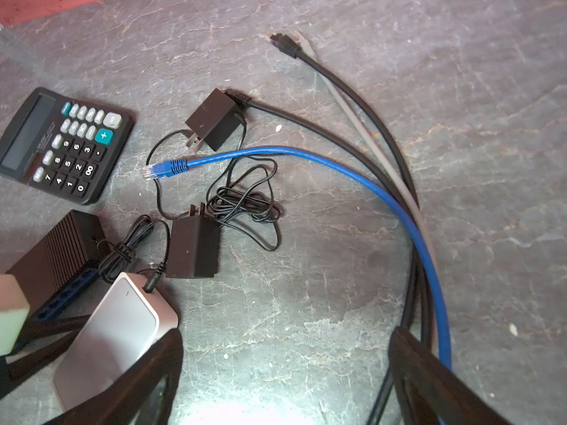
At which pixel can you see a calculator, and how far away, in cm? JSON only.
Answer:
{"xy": [61, 145], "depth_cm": 29.7}

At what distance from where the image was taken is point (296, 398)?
178 mm

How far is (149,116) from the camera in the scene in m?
0.30

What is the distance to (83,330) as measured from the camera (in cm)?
21.3

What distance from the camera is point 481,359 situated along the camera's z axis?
15.6 cm

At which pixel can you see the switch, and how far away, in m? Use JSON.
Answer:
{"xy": [112, 331], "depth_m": 0.205}

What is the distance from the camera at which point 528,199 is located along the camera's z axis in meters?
0.17

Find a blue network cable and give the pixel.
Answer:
(314, 158)

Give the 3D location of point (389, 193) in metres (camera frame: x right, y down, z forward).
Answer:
(0.086, -0.015, 0.194)

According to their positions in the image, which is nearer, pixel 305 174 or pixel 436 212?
pixel 436 212

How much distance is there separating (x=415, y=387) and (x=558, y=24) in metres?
0.30

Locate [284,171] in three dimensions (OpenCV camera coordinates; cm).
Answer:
(0.0, -3.8, 23.0)

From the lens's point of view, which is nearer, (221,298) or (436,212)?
(436,212)

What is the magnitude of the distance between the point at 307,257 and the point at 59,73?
503mm

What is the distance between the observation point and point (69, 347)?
0.699 feet

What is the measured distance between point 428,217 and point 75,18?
0.65m

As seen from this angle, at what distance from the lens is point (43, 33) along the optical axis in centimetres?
44.3

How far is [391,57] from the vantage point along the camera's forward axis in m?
0.23

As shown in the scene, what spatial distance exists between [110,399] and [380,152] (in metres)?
0.21

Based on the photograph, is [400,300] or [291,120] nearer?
[400,300]
